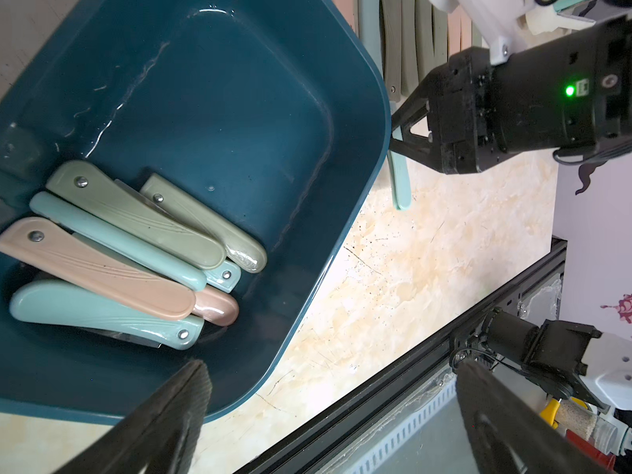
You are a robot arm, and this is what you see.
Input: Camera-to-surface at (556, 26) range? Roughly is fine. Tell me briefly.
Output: Close to 358 mm.
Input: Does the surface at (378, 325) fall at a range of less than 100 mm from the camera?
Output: No
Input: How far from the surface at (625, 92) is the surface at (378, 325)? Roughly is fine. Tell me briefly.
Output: Estimated: 270 mm.
